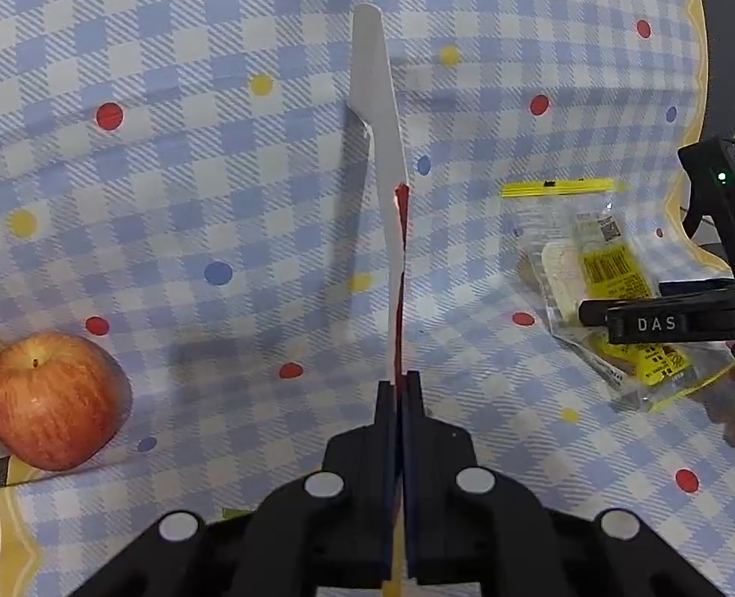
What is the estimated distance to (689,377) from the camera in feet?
0.783

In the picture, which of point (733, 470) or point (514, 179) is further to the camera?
point (514, 179)

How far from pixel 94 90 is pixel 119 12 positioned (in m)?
0.036

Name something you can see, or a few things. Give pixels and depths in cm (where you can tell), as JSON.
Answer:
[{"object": "red apple", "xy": [53, 399], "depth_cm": 18.6}, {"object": "flat red Ultraman wrapper", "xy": [389, 167]}, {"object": "blue checked cloth", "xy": [173, 152], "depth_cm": 19.0}]

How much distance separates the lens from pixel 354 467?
0.290 feet

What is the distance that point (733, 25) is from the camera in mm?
282

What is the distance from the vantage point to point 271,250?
0.791 feet

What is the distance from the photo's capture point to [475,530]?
7.1cm

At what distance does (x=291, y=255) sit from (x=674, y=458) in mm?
235

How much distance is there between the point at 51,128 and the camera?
0.162m

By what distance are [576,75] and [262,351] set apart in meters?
0.272

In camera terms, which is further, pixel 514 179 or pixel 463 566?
pixel 514 179

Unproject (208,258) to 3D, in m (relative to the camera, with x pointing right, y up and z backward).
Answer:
(-0.082, 0.020, -0.229)

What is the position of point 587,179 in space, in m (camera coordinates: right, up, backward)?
(0.168, 0.091, -0.317)

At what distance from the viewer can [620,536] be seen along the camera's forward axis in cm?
6.0

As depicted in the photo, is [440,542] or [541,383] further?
[541,383]

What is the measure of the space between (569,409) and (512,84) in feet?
0.626

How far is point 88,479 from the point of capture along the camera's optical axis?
0.197 meters
